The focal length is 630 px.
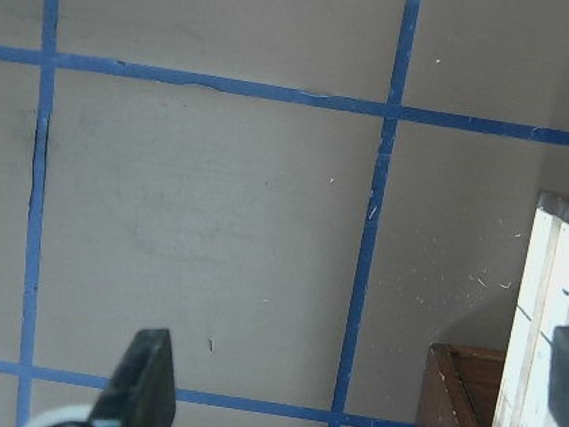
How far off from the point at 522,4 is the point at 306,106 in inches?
6.19

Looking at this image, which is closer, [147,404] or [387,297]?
[147,404]

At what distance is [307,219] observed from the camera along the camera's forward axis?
446 millimetres

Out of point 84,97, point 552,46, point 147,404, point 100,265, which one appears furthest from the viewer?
point 100,265

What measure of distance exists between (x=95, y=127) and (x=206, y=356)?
0.183 m

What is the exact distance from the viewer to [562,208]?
28.6cm

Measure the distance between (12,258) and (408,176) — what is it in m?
0.289

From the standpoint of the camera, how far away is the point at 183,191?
0.447 metres

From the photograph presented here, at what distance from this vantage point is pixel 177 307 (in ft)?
1.538

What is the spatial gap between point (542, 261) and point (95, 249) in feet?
1.000

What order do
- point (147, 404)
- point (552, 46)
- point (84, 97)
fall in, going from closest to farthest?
point (147, 404) < point (552, 46) < point (84, 97)

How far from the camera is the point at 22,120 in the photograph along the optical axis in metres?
0.442

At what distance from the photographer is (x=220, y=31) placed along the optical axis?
418 millimetres

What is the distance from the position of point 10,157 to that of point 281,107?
7.61 inches

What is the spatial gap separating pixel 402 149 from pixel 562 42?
0.417 ft

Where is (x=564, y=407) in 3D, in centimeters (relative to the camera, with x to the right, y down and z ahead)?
(5.9, 4.1, 13.4)

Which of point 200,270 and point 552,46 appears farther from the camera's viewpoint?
point 200,270

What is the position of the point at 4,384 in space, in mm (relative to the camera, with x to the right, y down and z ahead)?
(-210, 128, 493)

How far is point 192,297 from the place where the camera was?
0.466m

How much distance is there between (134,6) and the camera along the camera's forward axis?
16.46 inches

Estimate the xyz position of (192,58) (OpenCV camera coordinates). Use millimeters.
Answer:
(-62, -104, 424)

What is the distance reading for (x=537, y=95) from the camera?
414mm

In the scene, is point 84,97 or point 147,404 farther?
point 84,97
